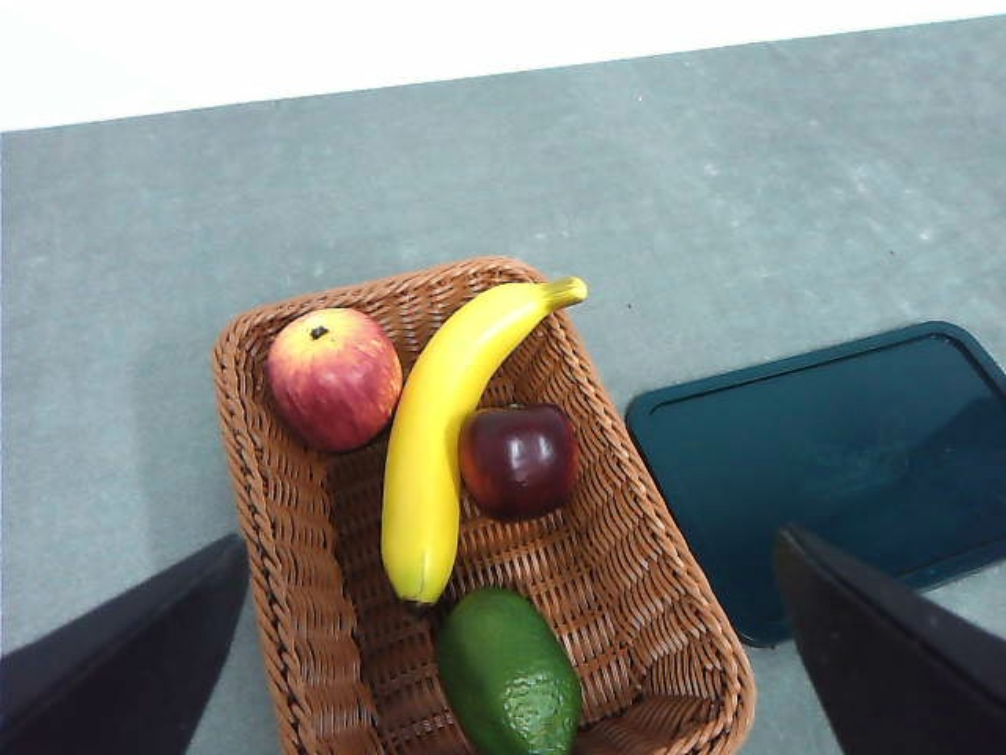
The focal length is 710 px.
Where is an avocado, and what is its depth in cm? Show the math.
Position in the image: (506, 677)
Edges: (452, 706), (563, 650)
Apparent span = sqrt((563 - 452)^2 + (706 - 650)^2) = 124 px
Physical span ≈ 5.4 cm
Depth = focal length * physical span / apparent span = 710 * 5.4 / 124 = 30.9 cm
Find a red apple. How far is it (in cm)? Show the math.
Position in the image: (334, 378)
Edges: (313, 312), (358, 447)
Apparent span = sqrt((358 - 313)^2 + (447 - 312)^2) = 142 px
Physical span ≈ 7.7 cm
Depth = focal length * physical span / apparent span = 710 * 7.7 / 142 = 38.5 cm
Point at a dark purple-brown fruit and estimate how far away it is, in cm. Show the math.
Position in the image: (519, 460)
Edges: (460, 467), (578, 457)
Apparent span = sqrt((578 - 460)^2 + (467 - 457)^2) = 118 px
Physical span ≈ 6.2 cm
Depth = focal length * physical span / apparent span = 710 * 6.2 / 118 = 37.3 cm
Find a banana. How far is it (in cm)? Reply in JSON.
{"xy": [448, 417], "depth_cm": 38.7}
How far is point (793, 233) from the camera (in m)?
0.571
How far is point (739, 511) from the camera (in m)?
0.423
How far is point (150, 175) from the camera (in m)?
0.556
